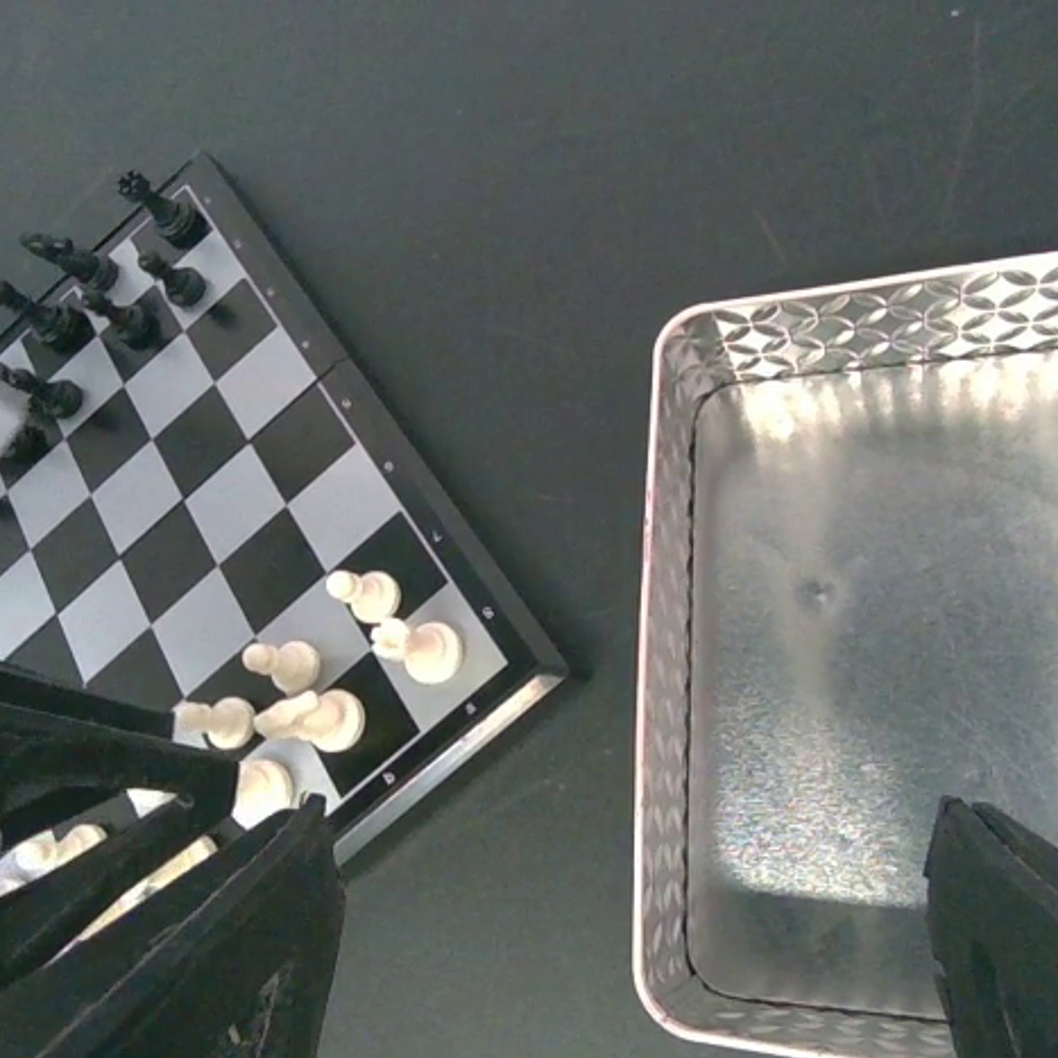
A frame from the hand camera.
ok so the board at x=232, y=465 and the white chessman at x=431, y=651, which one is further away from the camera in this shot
The board.
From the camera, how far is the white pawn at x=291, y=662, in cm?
27 centimeters.
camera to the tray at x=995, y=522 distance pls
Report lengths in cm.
23 centimeters.
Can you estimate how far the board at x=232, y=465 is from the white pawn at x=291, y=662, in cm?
8 centimeters.
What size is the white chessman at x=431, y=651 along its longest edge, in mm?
26 millimeters.
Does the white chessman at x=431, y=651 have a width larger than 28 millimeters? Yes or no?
No.
